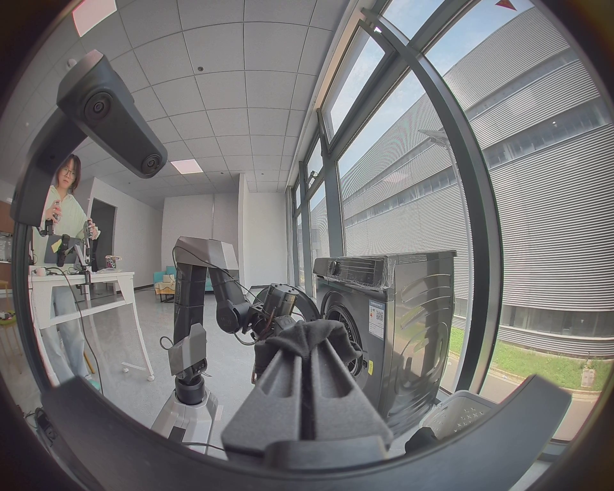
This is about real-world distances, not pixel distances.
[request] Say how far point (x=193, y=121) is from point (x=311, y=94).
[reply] About 1.948 m
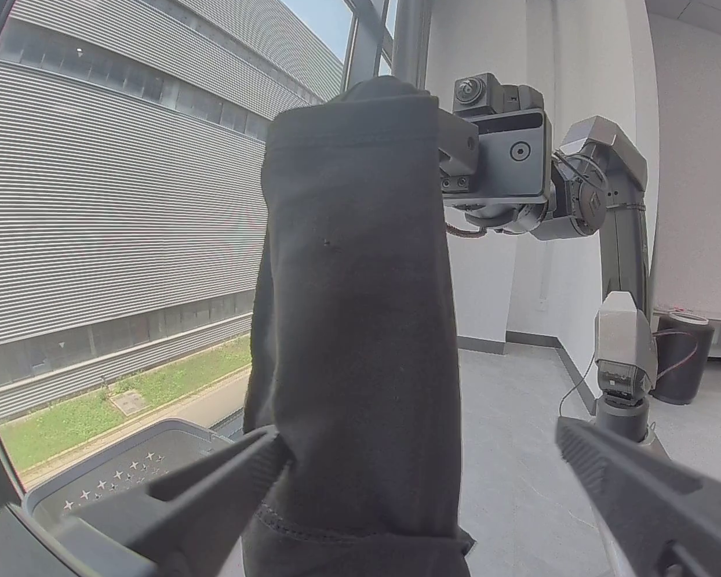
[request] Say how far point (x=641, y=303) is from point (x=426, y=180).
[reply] About 0.403 m
